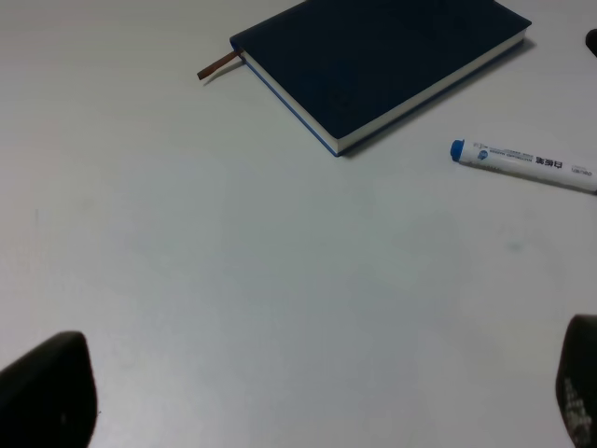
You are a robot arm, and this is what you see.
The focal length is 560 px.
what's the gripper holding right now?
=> nothing
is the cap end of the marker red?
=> no, the end of the marker is blue.
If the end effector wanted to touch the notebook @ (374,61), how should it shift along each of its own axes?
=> Right by 0.058 metres, up by 0.017 metres and forward by 0.390 metres
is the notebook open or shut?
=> shut
